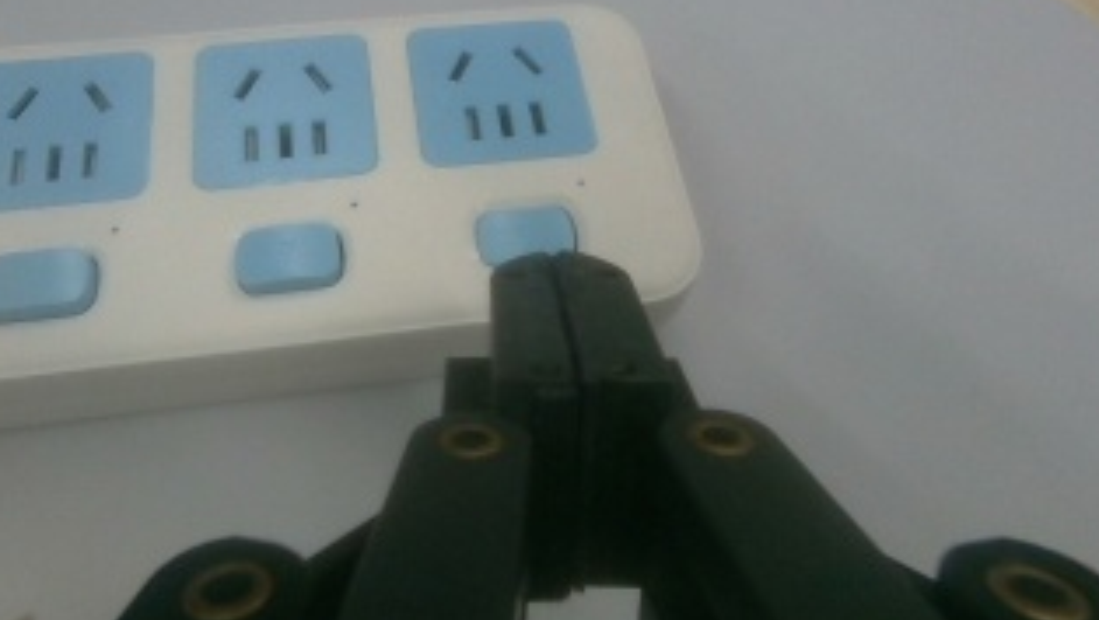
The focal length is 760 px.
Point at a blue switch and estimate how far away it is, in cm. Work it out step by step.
Location: (526, 229)
Edges: (479, 240), (572, 222)
Size in the image = √((572 − 479)² + (240 − 222)²) = 95 px
Actual size ≈ 1.8 cm
Distance from the camera = focal length × actual size / size in the image = 760 × 1.8 / 95 = 14.4 cm
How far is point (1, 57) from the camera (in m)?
0.15
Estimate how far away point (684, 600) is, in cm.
6.7
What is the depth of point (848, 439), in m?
0.16
